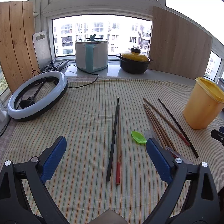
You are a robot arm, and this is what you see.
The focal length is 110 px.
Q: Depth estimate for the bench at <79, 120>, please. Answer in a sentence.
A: Measured from the camera, the bench at <79, 120> is 264 mm away.
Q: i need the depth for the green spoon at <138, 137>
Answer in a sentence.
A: From the lens, the green spoon at <138, 137> is about 241 mm away.
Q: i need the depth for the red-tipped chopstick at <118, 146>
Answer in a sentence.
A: The image puts the red-tipped chopstick at <118, 146> at a depth of 220 mm.
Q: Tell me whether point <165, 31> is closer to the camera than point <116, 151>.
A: no
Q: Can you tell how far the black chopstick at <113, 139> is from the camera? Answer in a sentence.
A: Along the camera's viewing axis, the black chopstick at <113, 139> is 232 mm out.
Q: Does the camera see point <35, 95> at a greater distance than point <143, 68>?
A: no
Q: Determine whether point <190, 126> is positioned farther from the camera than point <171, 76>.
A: no
